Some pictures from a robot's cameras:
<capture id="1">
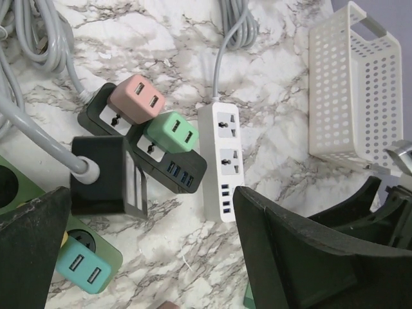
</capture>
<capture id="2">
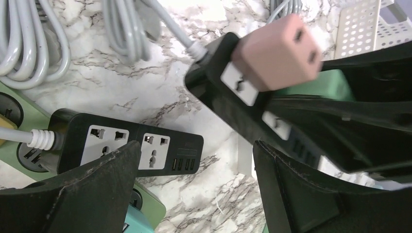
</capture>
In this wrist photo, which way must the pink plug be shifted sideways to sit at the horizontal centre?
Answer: left
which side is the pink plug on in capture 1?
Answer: left
